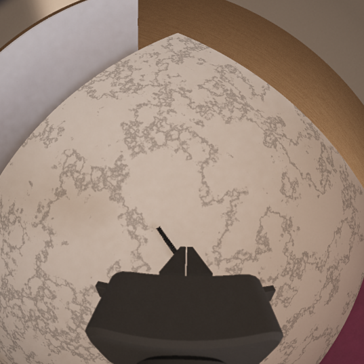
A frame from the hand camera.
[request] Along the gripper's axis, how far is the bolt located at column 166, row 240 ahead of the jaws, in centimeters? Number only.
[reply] 7
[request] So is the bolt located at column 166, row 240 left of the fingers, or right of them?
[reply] left
